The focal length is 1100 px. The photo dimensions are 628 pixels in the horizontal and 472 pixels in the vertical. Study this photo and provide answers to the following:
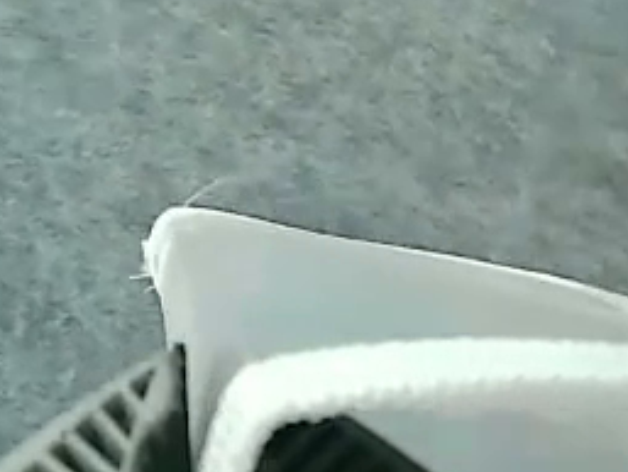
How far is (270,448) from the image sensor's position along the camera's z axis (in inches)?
4.58

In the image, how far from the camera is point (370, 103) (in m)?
0.30

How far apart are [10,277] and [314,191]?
3.17 inches

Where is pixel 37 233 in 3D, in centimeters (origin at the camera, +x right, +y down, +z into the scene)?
(-7.0, -0.1, 28.0)

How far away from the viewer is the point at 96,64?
0.29 metres

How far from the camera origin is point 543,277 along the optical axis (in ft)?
0.94

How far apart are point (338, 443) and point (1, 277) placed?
181 mm

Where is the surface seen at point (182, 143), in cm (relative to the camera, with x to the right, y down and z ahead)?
(-3.5, -2.4, 29.1)

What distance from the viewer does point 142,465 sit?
4.47 inches

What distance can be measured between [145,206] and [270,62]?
0.05m

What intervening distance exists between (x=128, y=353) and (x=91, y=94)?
70 mm

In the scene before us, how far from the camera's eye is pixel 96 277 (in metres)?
0.28

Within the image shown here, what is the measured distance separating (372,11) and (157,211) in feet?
0.27

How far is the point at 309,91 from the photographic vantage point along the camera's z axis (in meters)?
0.30

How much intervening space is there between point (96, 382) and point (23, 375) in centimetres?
1.8

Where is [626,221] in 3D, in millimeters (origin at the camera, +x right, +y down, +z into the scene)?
(85, -4, 299)

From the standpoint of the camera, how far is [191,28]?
0.988 ft

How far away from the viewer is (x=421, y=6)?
0.31m
